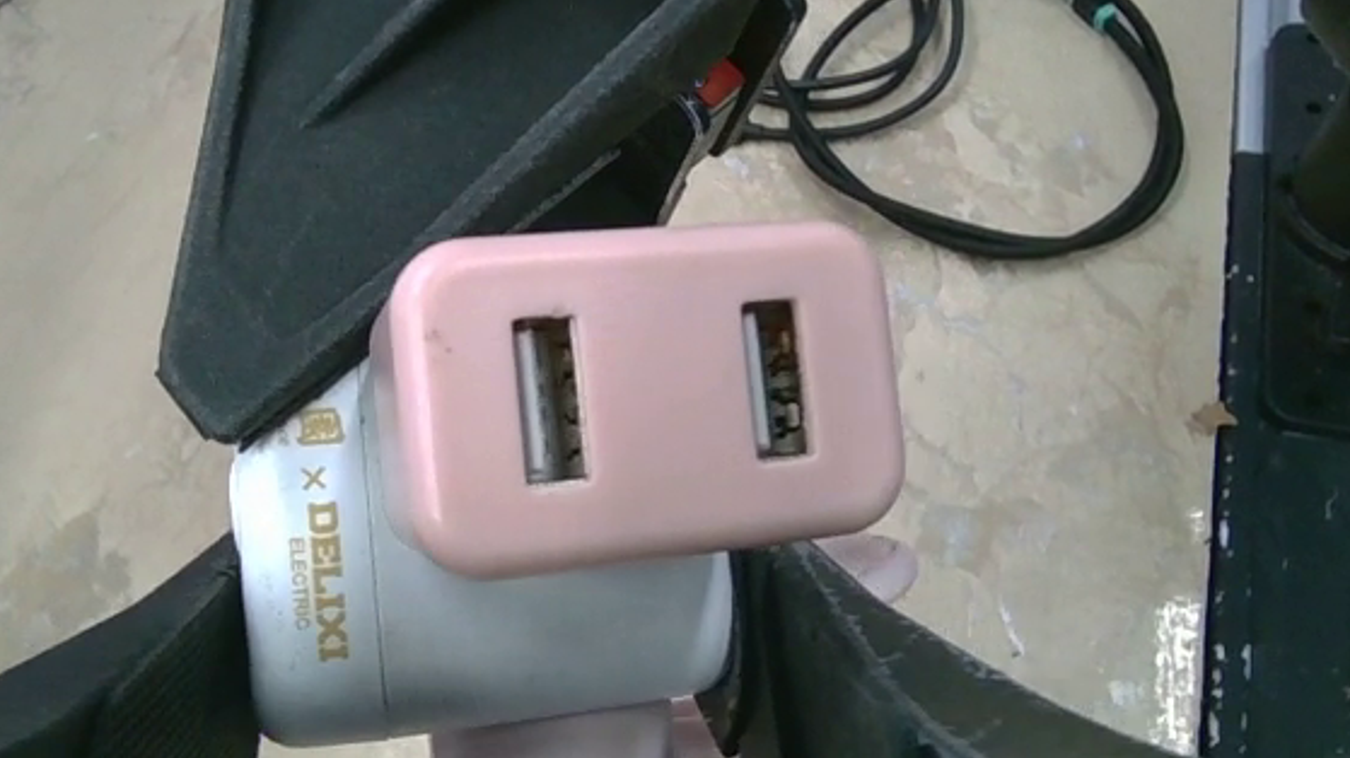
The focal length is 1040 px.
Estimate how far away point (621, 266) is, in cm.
7.7
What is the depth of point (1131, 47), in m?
0.467
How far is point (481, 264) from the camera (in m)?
0.075
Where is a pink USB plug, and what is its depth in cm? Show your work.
Position in the image: (633, 375)
Opposite edges: (620, 231), (647, 556)
Size in pixels = √((647 − 620)² + (556 − 231)²) = 326 px
Real size ≈ 2.4 cm
Depth = focal length × real size ÷ size in pixels = 1040 × 2.4 ÷ 326 = 7.7 cm
